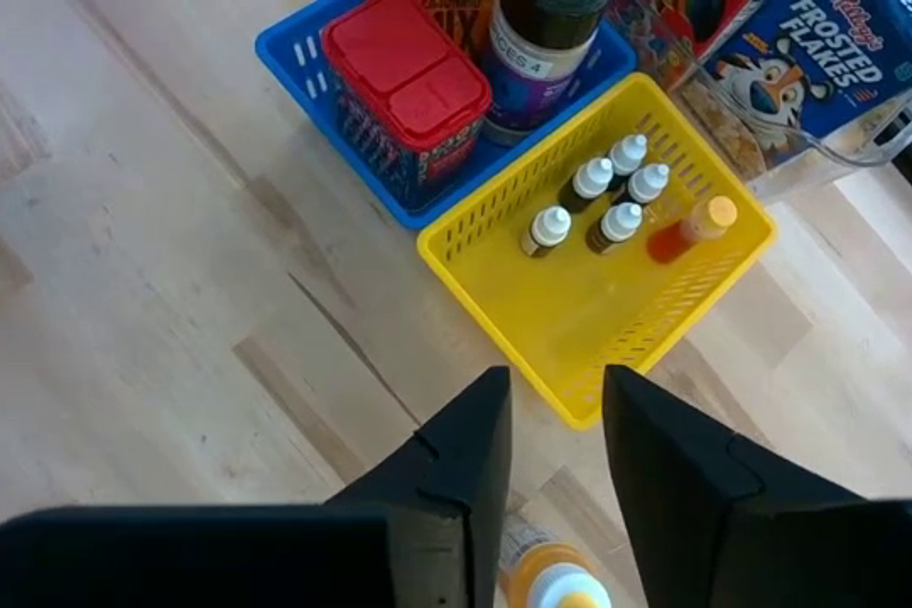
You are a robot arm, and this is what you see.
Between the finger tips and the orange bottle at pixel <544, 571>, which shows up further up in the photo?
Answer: The finger tips are further up in the photo.
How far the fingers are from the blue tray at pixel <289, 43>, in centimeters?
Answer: About 22.7cm straight-line.
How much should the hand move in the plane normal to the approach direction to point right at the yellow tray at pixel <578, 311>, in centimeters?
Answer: It's 2.3cm right and 5.8cm down in the gripper's frame.
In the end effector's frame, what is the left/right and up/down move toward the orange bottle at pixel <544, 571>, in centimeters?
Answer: Shift 0.1cm left and 10.5cm down.
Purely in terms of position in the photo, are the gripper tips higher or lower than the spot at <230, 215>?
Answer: The gripper tips are lower in the photo.
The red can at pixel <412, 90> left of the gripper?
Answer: yes
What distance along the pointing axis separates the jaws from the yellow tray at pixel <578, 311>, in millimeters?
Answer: Roughly 191mm.
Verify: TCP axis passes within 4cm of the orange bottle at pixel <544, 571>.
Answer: no
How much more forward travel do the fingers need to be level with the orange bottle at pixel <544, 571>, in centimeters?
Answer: Around 5.5cm to go.
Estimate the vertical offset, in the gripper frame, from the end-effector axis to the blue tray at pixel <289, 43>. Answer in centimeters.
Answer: The up/down move of the end effector in its own frame that lines it up with the blue tray at pixel <289, 43> is 7.9cm up.
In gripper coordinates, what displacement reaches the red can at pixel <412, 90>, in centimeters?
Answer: In the end effector's own frame, reaching the red can at pixel <412, 90> takes a move of 5.3cm left, 5.8cm up and 14.3cm forward.
